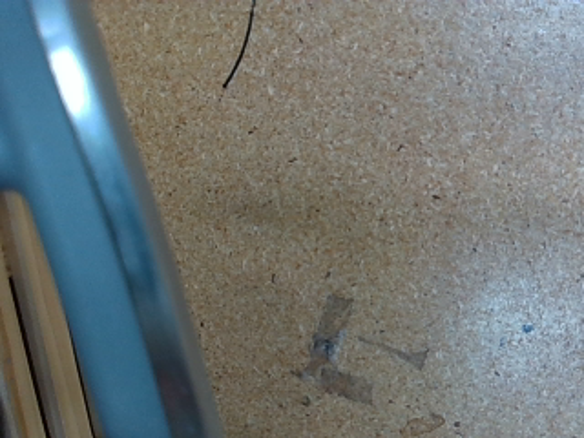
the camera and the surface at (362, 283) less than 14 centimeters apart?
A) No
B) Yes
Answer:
A
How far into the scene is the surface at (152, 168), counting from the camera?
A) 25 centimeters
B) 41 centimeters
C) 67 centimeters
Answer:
A
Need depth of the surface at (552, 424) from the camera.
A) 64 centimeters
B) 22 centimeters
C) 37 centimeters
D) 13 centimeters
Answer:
B
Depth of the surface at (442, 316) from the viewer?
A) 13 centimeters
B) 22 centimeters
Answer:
B
